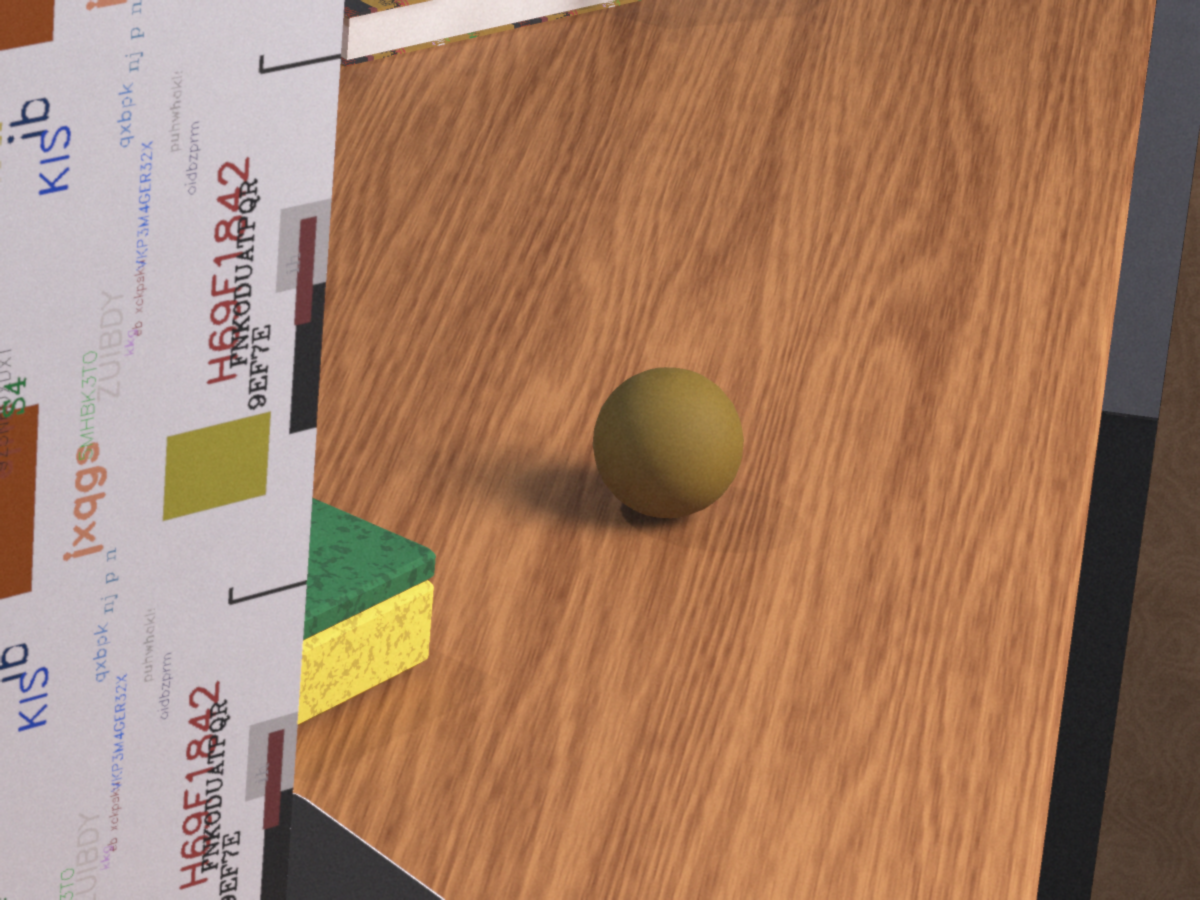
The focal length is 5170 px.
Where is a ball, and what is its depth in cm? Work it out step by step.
Pixel: (668, 442)
Opposite edges: (593, 442), (743, 442)
Size in pixels = 743 - 593 = 150 px
Physical size ~ 3.2 cm
Depth = focal length * physical size / size in pixels = 5170 * 3.2 / 150 = 110.3 cm
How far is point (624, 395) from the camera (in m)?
1.094
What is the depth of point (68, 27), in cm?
67.8
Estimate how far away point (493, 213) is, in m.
1.249
